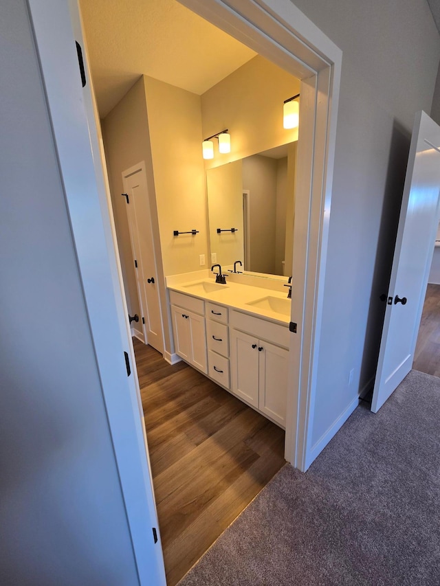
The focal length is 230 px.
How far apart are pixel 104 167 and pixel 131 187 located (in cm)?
205

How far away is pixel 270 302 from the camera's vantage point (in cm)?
200

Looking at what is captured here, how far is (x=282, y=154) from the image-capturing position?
6.33 ft

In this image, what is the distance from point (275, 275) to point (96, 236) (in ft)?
6.24

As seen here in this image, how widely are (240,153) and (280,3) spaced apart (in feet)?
5.04

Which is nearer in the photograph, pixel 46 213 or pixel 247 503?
pixel 46 213

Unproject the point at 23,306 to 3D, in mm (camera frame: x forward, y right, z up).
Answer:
(468, -392, -26)

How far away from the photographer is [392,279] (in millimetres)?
1634

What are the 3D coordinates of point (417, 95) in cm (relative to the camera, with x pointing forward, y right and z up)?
(165, 139, 139)

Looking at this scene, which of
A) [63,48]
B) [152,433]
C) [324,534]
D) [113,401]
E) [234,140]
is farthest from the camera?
[234,140]

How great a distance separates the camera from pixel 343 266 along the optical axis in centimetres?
135

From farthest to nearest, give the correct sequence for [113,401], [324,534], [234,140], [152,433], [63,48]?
1. [234,140]
2. [152,433]
3. [324,534]
4. [113,401]
5. [63,48]

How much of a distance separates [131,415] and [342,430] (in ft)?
5.69

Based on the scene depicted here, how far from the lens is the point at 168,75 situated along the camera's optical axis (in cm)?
206

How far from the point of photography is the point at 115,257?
0.78m

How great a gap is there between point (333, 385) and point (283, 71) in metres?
2.28

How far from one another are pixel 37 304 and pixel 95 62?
235cm

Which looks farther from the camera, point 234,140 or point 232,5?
point 234,140

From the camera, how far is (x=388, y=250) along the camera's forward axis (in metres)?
1.83

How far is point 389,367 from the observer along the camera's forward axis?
1.90 m

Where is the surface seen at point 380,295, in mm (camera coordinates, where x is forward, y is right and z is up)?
(1878, 1287, -17)

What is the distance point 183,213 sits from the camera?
2510 millimetres

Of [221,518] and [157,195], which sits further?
[157,195]
